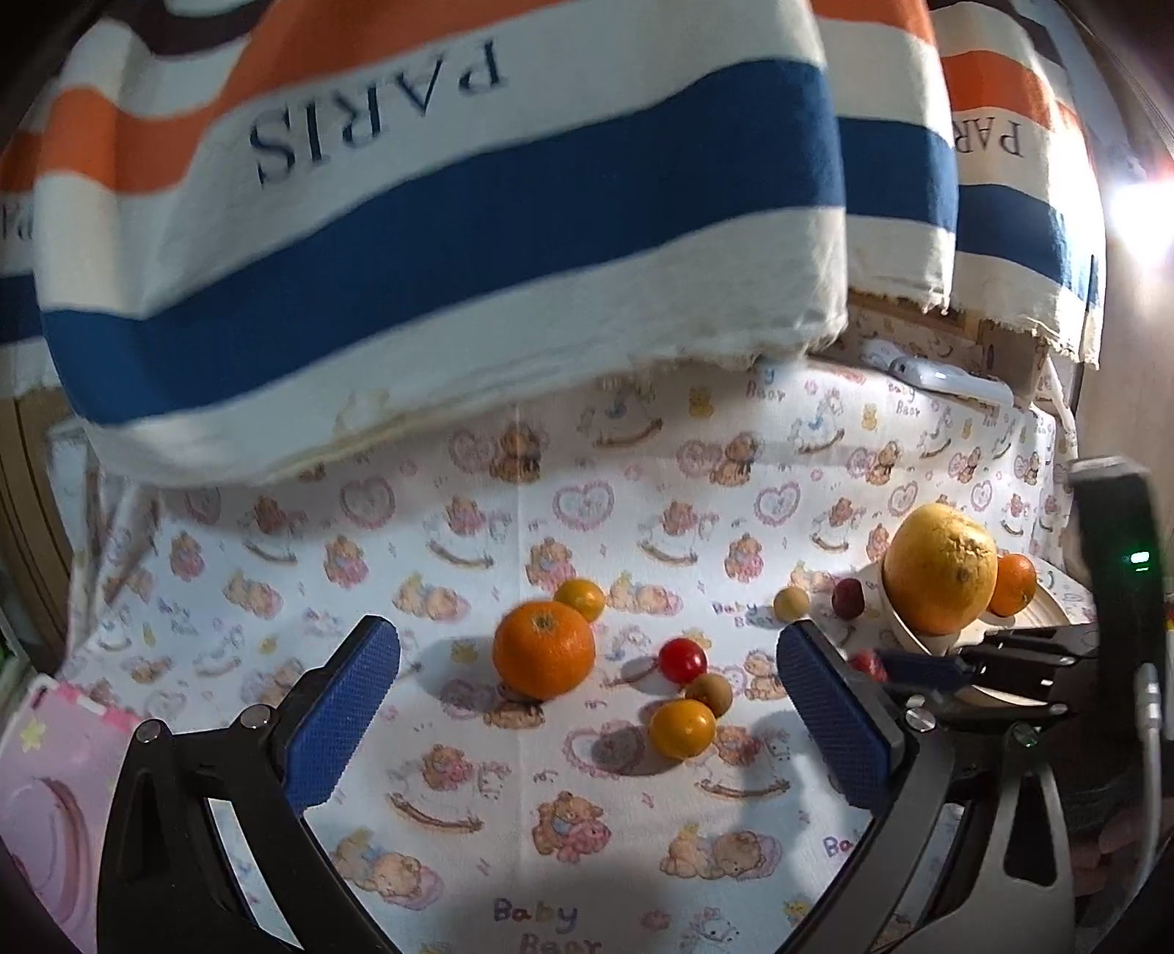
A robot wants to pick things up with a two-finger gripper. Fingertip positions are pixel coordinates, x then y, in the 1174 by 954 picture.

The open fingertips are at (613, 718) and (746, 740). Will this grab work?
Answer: Yes

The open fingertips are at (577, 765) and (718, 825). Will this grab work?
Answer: No

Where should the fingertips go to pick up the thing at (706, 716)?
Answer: [[670, 799], [681, 693]]

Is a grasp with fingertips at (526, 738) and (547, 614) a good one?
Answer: Yes

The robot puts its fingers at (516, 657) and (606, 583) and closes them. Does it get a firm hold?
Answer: No

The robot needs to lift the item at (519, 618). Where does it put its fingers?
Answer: [[470, 667], [616, 655]]

